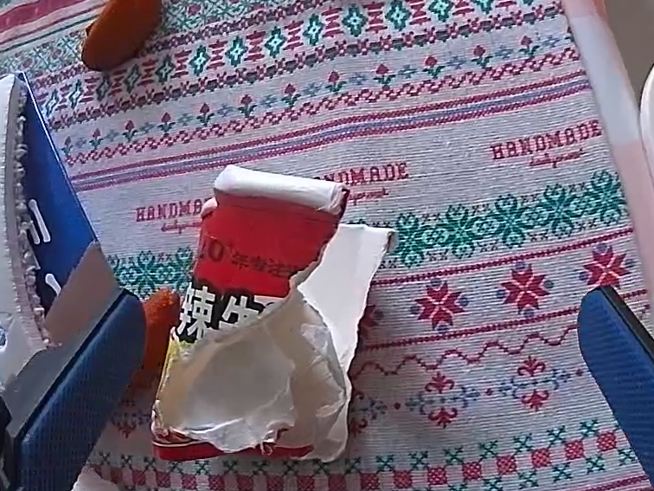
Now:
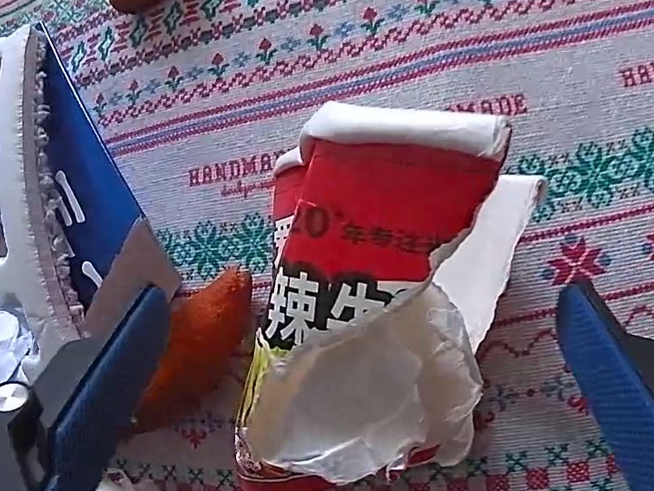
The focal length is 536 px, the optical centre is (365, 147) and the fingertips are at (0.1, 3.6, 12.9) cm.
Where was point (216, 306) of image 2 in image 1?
[149, 317]
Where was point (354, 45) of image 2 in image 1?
[275, 115]
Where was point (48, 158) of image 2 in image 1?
[23, 188]
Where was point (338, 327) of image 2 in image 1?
[227, 328]
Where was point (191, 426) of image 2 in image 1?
[124, 419]
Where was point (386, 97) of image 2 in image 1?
[295, 159]
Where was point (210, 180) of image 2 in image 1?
[153, 217]
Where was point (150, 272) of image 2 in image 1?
[100, 287]
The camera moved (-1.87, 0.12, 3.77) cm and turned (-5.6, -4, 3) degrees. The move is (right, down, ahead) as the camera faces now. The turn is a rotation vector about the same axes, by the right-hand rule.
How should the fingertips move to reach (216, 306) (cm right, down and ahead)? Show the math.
In image 1: (149, 317)
Lens distortion: too large to triangulate
Estimated depth ≈ 14.3 cm
Right of the camera ≈ -4.2 cm
Down from the camera ≈ 4.5 cm
Offset = (right, down, depth) − fingertips = (-4.2, 4.5, 14.3) − (0.1, 3.6, 12.9) = (-4.3, 0.9, 1.4) cm
Between the fingers? maybe
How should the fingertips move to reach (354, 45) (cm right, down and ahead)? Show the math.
In image 1: (275, 115)
Lens distortion: small
Without the rotation = (275, 115) rotated by (5.6, 4, -3) degrees = (309, 66)
Shift in x = 309 − 354 = -45 px
Pixels from centre = 309 − 365 = -56 px
Depth = (focal length × move right − pixels from centre × move ahead) / shift = (536 × (-1.87) − (-56) × 3.77) / (-45) = (-1002.32 − (-211.12)) / (-45) = -791.2 / (-45) = 17.6 cm
Right of the camera = (x − centre x) × depth / focal length = (354 − 365) × 17.6 / 536 = -0.4 cm
Down from the camera = (y − centre y) × depth / focal length = (45 − 147) × 17.6 / 536 = -3.3 cm
Offset = (right, down, depth) − fingertips = (-0.4, -3.3, 17.6) − (0.1, 3.6, 12.9) = (-0.5, -6.9, 4.7) cm
Between the fingers? no
